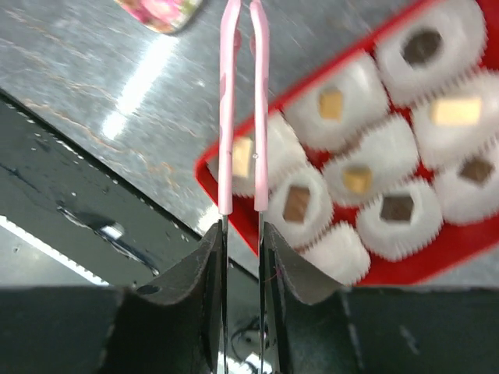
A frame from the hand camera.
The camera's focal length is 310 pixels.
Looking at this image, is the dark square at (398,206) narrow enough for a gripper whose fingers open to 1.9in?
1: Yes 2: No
1
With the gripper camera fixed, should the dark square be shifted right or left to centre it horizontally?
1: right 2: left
2
